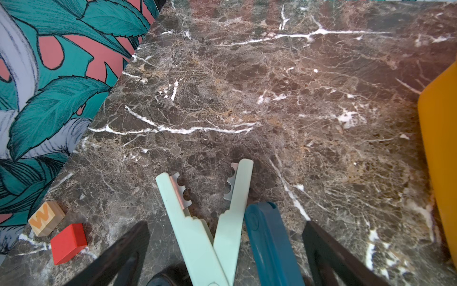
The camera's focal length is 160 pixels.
How far is the red block at (69, 242) from the end effector fingertips?
A: 8.8 inches B: 37.1 inches C: 18.0 inches
A
Along the gripper's forward direction, how far do the fingertips have left to the orange block at (48, 216)?
A: 3.3 inches B: 4.6 inches
A
Would the gripper have to move left or right to meet the orange block at (48, 216)?
A: right B: left
B
